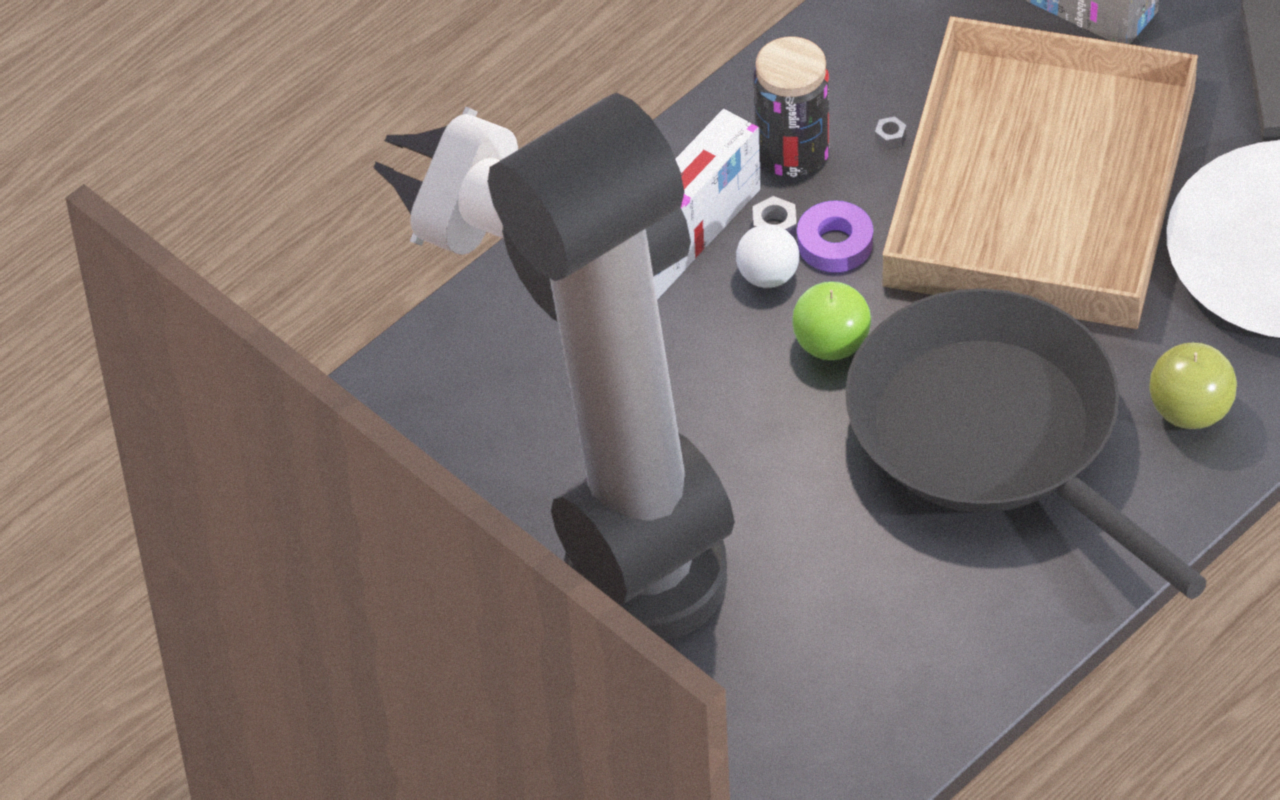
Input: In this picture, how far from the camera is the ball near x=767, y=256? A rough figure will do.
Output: 4.2 m
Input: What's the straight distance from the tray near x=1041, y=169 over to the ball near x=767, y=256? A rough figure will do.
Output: 0.3 m
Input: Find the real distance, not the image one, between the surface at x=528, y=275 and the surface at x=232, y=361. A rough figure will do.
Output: 0.3 m
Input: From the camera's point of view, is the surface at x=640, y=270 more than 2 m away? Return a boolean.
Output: true
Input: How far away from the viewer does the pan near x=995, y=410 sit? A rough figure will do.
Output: 4.1 m
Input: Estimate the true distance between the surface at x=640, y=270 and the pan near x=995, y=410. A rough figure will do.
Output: 0.5 m
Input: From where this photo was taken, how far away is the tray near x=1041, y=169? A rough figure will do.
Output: 4.3 m
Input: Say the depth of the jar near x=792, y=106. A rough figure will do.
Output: 4.2 m
